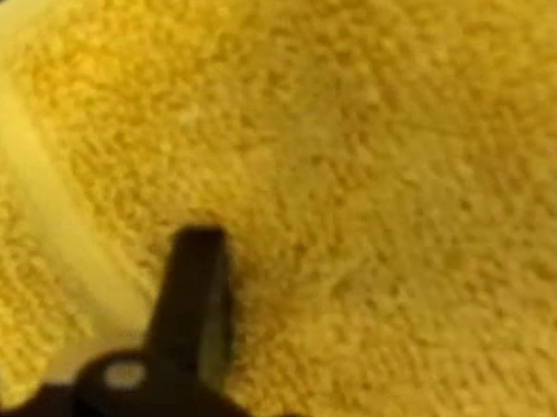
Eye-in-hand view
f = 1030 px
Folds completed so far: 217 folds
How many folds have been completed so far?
217 folds have been completed so far.
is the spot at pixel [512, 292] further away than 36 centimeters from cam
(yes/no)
No
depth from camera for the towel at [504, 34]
The towel at [504, 34] is at a depth of 14 centimeters.
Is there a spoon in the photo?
No
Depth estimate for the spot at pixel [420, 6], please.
The range from the camera to the spot at pixel [420, 6] is 14 centimeters.
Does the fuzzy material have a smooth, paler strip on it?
Yes
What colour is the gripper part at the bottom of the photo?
Black
